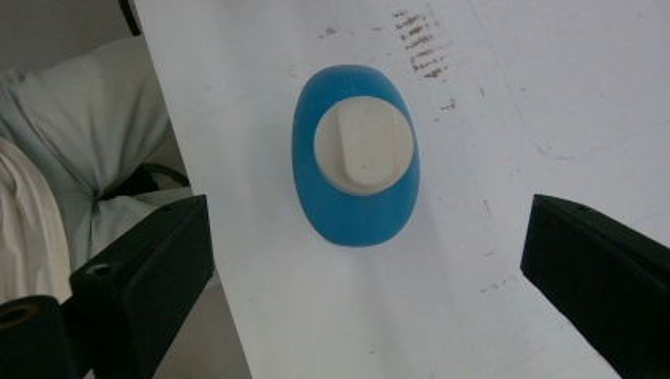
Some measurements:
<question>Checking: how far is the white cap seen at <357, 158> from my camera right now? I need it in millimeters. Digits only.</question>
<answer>102</answer>
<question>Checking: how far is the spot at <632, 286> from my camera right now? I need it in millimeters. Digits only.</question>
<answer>64</answer>
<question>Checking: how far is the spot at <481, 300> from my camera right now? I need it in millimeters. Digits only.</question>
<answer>292</answer>
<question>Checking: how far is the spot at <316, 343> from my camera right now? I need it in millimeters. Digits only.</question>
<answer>285</answer>
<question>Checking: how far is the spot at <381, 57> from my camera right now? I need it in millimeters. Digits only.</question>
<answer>316</answer>
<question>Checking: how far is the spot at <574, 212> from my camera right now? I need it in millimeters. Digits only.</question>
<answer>81</answer>
